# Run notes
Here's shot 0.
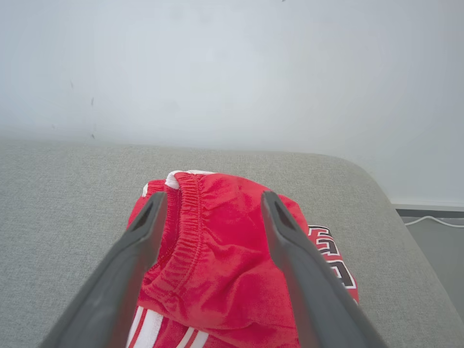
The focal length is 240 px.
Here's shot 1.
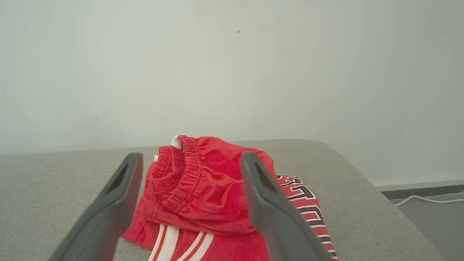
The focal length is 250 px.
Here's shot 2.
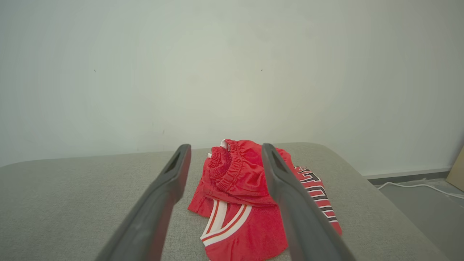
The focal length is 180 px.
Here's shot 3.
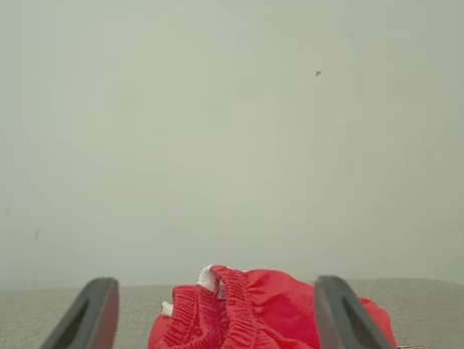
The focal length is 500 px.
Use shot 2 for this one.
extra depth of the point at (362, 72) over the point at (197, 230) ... 36 cm
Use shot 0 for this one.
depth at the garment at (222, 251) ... 17 cm
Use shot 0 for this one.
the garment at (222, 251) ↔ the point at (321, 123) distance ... 47 cm
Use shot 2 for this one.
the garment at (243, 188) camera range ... 26 cm
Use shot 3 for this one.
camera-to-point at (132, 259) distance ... 68 cm
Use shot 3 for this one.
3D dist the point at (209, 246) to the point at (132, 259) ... 11 cm
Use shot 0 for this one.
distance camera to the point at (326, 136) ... 58 cm
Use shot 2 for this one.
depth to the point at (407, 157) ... 78 cm
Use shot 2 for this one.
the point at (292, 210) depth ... 7 cm
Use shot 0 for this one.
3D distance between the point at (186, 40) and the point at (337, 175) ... 36 cm
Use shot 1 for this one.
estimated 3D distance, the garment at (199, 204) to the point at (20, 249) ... 22 cm
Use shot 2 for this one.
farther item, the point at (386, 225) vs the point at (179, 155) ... The point at (386, 225)
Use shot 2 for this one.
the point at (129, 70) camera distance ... 59 cm
